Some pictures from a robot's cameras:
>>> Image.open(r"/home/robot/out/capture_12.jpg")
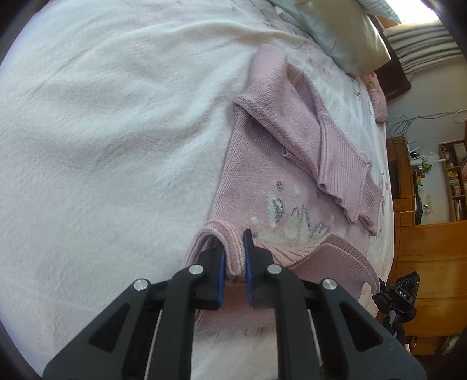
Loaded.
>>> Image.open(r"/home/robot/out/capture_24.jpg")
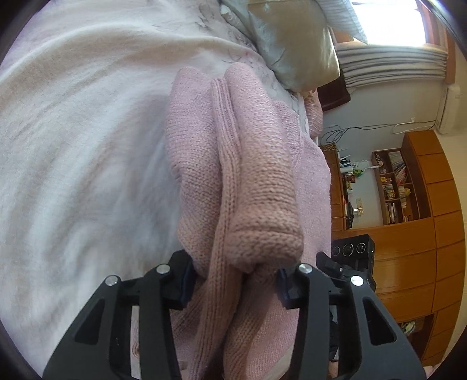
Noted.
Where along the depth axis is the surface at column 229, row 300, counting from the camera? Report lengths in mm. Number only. 74
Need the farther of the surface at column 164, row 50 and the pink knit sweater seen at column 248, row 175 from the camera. surface at column 164, row 50
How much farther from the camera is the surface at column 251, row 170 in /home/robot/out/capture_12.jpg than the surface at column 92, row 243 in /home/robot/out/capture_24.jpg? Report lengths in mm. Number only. 106
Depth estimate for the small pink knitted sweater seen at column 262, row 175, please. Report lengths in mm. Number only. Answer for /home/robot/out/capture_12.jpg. 192
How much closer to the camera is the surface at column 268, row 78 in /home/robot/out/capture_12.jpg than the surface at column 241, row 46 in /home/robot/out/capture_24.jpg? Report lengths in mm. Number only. 96
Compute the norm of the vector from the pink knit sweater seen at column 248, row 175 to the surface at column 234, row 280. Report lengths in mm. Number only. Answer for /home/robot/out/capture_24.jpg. 49
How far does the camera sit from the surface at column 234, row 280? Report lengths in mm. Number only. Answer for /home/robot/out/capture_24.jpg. 76
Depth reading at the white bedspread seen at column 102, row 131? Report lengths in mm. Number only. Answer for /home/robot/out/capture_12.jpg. 100
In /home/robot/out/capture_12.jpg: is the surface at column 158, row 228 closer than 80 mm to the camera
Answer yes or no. No
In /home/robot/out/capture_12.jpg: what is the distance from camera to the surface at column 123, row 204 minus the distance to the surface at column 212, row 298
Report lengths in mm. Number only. 46
